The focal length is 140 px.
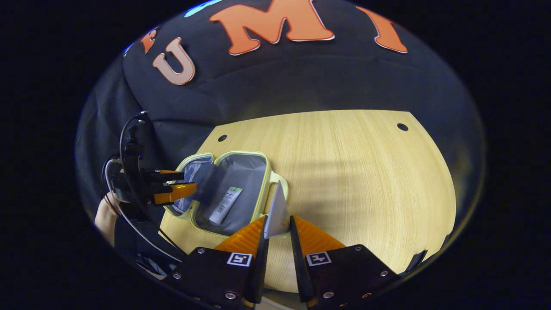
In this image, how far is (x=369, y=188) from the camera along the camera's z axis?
31.1 cm

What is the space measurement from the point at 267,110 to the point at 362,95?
429mm

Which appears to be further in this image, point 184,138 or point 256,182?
point 184,138

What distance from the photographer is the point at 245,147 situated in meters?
0.569

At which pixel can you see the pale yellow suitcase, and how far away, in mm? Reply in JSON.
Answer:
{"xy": [241, 153], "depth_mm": 450}

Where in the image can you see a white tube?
[277,209]

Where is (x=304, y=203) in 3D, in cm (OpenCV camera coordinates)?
(7.7, 13.3, 34.8)

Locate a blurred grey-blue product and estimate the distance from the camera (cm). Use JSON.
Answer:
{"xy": [208, 175], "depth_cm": 41.7}

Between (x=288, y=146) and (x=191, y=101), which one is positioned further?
(x=191, y=101)

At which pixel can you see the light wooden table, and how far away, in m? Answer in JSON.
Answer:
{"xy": [365, 172], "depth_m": 0.346}

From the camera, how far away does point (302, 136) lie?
0.516 meters

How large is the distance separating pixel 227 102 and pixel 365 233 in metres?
0.760

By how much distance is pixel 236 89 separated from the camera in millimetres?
504

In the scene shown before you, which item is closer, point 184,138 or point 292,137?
point 292,137

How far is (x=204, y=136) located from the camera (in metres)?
0.795

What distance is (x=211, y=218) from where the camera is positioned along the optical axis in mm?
350

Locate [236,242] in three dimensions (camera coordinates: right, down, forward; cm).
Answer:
(-3.1, 7.5, 8.9)

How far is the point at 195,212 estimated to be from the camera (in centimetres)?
33.3

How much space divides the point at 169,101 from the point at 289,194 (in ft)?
2.639

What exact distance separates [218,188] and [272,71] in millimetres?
512

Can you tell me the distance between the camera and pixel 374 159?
360mm
